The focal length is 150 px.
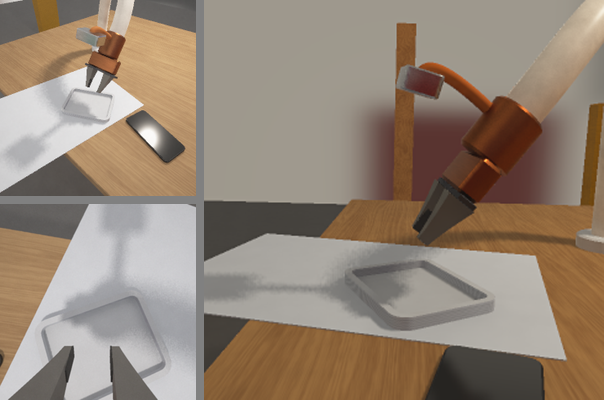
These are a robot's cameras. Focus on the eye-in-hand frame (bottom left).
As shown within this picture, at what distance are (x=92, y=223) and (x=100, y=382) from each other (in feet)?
0.810

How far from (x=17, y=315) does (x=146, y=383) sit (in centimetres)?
19.5

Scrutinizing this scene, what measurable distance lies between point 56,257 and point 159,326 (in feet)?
0.628

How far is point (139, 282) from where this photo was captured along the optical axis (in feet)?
0.769

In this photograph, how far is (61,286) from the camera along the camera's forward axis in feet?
0.759

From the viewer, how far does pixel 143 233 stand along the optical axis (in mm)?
257

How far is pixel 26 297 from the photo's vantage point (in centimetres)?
22.8

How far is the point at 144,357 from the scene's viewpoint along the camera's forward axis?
203 mm

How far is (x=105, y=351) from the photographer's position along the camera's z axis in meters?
0.205

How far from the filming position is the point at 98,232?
0.256m

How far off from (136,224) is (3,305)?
9.79 inches

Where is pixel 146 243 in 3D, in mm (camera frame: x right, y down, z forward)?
(83, -100, 253)

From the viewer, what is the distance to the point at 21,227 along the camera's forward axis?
1.102 meters

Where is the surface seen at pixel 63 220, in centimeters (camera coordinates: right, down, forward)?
(-24.8, -59.2, 112.4)

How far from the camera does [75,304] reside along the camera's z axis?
0.224m

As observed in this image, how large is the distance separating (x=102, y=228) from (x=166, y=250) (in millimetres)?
116

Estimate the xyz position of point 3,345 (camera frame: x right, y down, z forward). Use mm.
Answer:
(-124, 58, 211)
